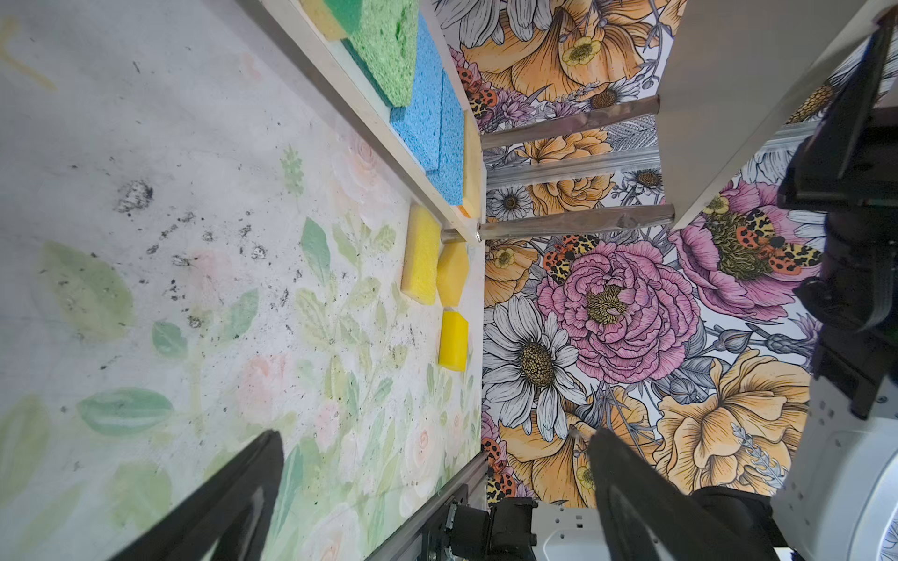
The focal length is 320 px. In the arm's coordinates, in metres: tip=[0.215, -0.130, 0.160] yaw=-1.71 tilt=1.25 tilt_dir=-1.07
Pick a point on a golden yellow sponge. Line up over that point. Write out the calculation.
Golden yellow sponge: pixel (453, 267)
Going straight down, the gripper lands at: (134, 403)
Offset right in the image ~ 0.406 m
Offset up in the image ~ 0.114 m
Image right, in the arm's axes = (cos(yaw), sin(yaw)) = (cos(-1.71), sin(-1.71)) = (-0.139, -0.990)
Image up, in the arm's axes = (-sin(yaw), cos(yaw)) = (0.990, -0.139)
Move = offset right * image right + offset up * image up = 0.406 * (-0.139, -0.990) + 0.114 * (0.990, -0.139) = (0.056, -0.418) m
Goal = tip + move = (0.215, -0.130) + (0.056, -0.418) = (0.271, -0.548) m
Distance to move = sqrt(0.056**2 + (-0.418)**2) = 0.422 m
Lined up to begin with (within 0.02 m)? 0.422 >= 0.02, so no
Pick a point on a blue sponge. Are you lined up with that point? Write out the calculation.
Blue sponge: pixel (447, 178)
Going straight down, the gripper lands at: (134, 403)
Offset right in the image ~ 0.211 m
Offset up in the image ~ 0.175 m
Image right, in the arm's axes = (cos(yaw), sin(yaw)) = (cos(-1.71), sin(-1.71)) = (-0.139, -0.990)
Image up, in the arm's axes = (-sin(yaw), cos(yaw)) = (0.990, -0.139)
Move = offset right * image right + offset up * image up = 0.211 * (-0.139, -0.990) + 0.175 * (0.990, -0.139) = (0.144, -0.233) m
Goal = tip + move = (0.215, -0.130) + (0.144, -0.233) = (0.359, -0.363) m
Distance to move = sqrt(0.144**2 + (-0.233)**2) = 0.274 m
Lined up (within 0.02 m)? 0.274 >= 0.02, so no
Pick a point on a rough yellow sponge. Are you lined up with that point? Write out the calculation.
Rough yellow sponge: pixel (453, 337)
Going straight down, the gripper lands at: (134, 403)
Offset right in the image ~ 0.417 m
Offset up in the image ~ 0.006 m
Image right, in the arm's axes = (cos(yaw), sin(yaw)) = (cos(-1.71), sin(-1.71)) = (-0.139, -0.990)
Image up, in the arm's axes = (-sin(yaw), cos(yaw)) = (0.990, -0.139)
Move = offset right * image right + offset up * image up = 0.417 * (-0.139, -0.990) + 0.006 * (0.990, -0.139) = (-0.052, -0.414) m
Goal = tip + move = (0.215, -0.130) + (-0.052, -0.414) = (0.163, -0.544) m
Distance to move = sqrt((-0.052)**2 + (-0.414)**2) = 0.417 m
Lined up (within 0.02 m)? 0.417 >= 0.02, so no
